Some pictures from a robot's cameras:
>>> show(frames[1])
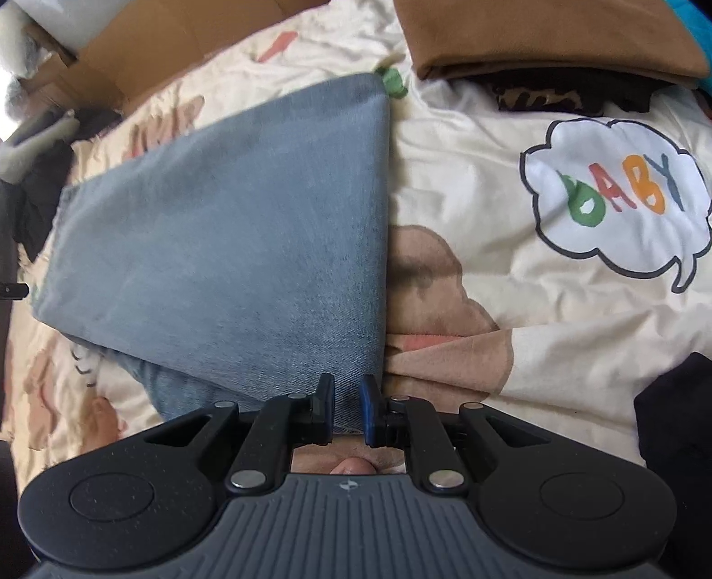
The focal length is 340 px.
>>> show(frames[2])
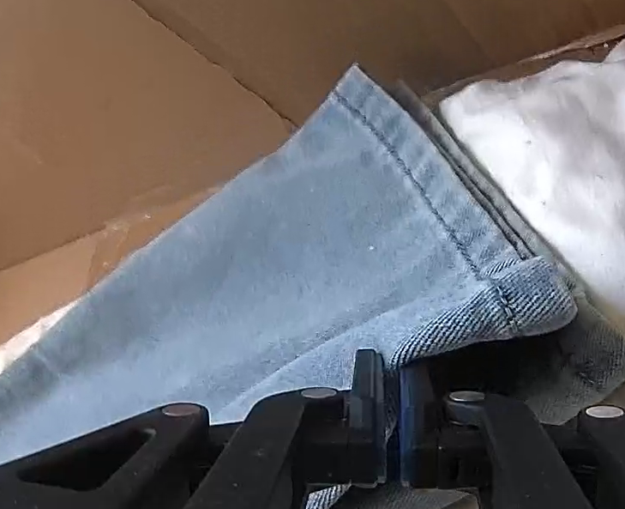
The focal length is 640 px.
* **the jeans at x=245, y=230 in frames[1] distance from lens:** 242 millimeters
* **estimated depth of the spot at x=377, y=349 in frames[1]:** 182 millimeters
